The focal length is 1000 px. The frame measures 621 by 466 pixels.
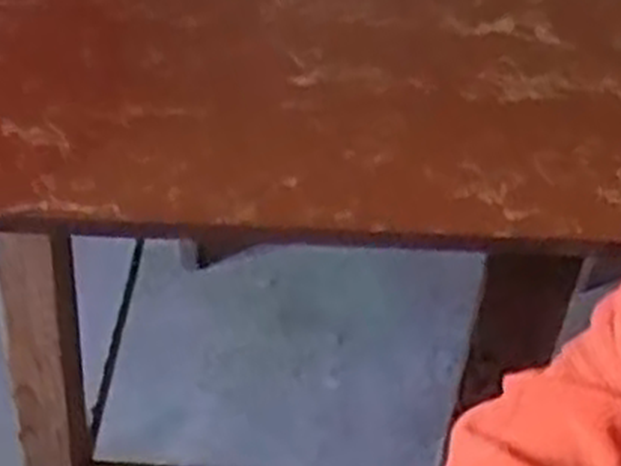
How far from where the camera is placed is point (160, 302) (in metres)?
1.08

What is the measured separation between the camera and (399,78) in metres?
0.55

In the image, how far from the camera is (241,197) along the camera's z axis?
1.496 feet

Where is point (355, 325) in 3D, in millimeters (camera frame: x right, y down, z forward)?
(57, 114, 1252)

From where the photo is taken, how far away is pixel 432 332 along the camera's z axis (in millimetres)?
1258

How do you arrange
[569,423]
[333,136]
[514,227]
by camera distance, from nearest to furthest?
[569,423] < [514,227] < [333,136]

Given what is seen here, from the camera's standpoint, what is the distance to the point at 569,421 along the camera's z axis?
13.15 inches

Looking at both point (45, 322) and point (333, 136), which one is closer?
point (333, 136)

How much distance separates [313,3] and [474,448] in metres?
0.34

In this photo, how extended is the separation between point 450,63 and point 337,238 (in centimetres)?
17.1

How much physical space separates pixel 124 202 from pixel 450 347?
869 mm

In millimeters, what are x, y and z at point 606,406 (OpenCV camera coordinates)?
(98, 57, 332)

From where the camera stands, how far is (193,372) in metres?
1.17

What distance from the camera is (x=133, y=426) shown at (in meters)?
1.16

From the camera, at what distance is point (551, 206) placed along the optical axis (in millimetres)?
470

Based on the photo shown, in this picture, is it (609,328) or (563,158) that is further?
(563,158)

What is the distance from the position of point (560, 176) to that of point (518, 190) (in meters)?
0.03

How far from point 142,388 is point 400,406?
1.020 feet

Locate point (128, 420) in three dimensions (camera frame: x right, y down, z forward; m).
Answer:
(-0.205, 0.211, 1.149)

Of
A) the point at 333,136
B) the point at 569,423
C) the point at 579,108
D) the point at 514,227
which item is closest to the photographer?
the point at 569,423

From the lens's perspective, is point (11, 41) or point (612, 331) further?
point (11, 41)

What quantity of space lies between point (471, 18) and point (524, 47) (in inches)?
1.62

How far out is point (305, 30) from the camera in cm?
57.7
